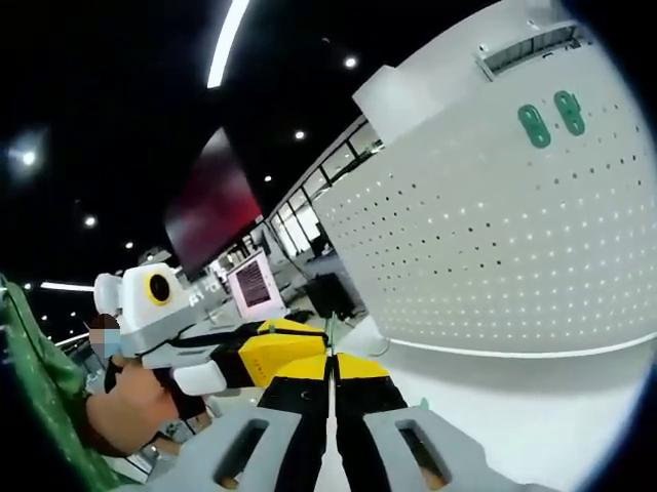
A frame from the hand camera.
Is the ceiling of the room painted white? No, it is dark.
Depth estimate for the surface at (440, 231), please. 0.263 m or so.
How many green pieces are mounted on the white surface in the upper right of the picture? There are two green pieces.
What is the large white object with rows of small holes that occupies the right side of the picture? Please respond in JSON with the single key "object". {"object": "pegboard"}
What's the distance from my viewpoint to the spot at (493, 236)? That's 0.207 m.
